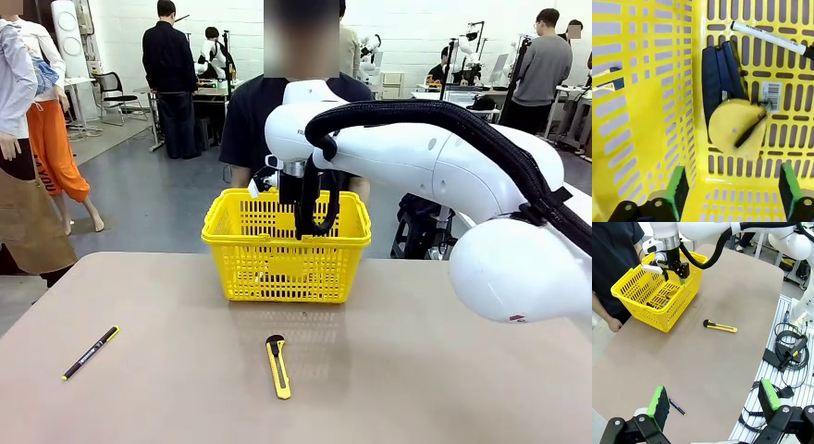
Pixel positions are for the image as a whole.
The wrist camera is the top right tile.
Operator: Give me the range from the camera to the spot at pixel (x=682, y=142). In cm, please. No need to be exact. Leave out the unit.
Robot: 23
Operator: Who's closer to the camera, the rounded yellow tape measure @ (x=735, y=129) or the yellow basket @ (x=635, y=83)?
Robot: yellow basket
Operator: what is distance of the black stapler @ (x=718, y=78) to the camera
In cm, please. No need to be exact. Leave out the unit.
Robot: 22
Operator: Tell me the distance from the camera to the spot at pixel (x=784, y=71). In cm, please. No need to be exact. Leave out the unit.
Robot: 22
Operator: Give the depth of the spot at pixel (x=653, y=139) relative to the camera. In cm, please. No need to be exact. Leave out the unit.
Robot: 17
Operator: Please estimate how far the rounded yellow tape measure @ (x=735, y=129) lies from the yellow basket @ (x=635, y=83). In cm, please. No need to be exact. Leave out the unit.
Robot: 11
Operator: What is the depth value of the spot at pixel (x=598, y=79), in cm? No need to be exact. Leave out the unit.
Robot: 11
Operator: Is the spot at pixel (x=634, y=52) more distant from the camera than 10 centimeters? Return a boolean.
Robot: true
